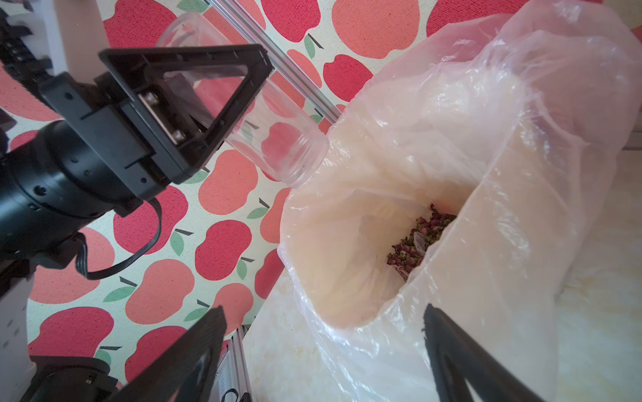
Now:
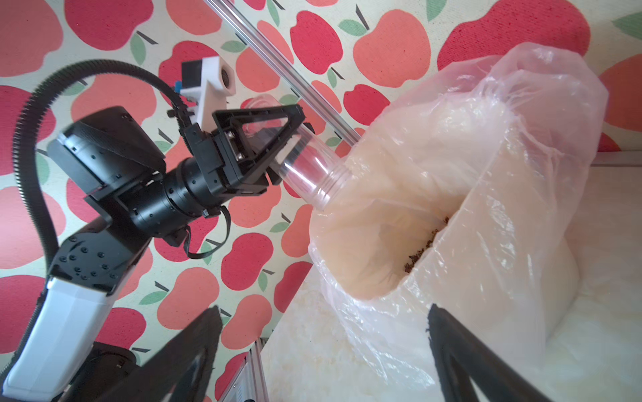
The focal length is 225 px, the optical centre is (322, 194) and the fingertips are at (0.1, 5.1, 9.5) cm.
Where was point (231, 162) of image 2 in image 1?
[166, 147]
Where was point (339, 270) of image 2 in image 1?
[311, 280]
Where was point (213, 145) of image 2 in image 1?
[121, 120]
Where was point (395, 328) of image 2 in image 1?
[374, 366]
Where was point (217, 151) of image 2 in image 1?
[133, 130]
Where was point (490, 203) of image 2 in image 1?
[498, 212]
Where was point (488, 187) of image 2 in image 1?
[495, 190]
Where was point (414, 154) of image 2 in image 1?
[399, 137]
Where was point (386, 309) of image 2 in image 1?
[363, 346]
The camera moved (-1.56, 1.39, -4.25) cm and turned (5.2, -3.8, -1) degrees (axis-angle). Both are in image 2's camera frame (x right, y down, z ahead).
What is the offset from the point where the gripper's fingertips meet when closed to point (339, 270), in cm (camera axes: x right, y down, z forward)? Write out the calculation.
Match in image 1: (311, 280)
Lens distortion: small
Corrected for the turn = (311, 280) rotated by (-5.2, 3.8, 1) degrees = (324, 304)
Parallax in y = 304 - 270 = 34 px
Pixels from centre = 304 - 194 = 110 px
Depth = (focal length * move down - pixels from centre * move ahead) / parallax = (225 * 1.39 - 110 * (-4.25)) / 34 = (312.75 - (-467.5)) / 34 = 780.25 / 34 = 22.9 cm
Right of the camera ~ 1.8 cm
Down from the camera ~ 7.3 cm
Offset = (right, down, depth) - fingertips = (1.8, 7.3, 22.9) - (0.1, 5.1, 9.5) = (1.7, 2.2, 13.4) cm
Between the fingers? no
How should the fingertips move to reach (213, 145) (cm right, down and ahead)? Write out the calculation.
Match in image 1: (121, 120)
Lens distortion: small
Corrected for the turn = (121, 120) rotated by (-5.2, 3.8, 1) degrees = (152, 142)
Parallax in x = 152 - 213 = -61 px
Pixels from centre = 152 - 322 = -170 px
Depth = (focal length * move right - pixels from centre * move ahead) / parallax = (225 * (-1.56) - (-170) * (-4.25)) / (-61) = (-351 - 722.5) / (-61) = -1073.5 / (-61) = 17.6 cm
Right of the camera ~ -8.5 cm
Down from the camera ~ -3.5 cm
Offset = (right, down, depth) - fingertips = (-8.5, -3.5, 17.6) - (0.1, 5.1, 9.5) = (-8.6, -8.6, 8.1) cm
Between the fingers? no
